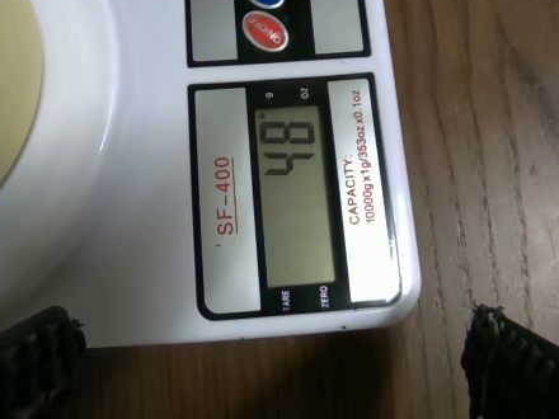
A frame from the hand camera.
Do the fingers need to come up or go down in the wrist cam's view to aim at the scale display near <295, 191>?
up
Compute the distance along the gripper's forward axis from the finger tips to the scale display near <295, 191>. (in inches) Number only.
1.4
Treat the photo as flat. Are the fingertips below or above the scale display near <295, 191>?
below
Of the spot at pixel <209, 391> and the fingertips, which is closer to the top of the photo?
the fingertips
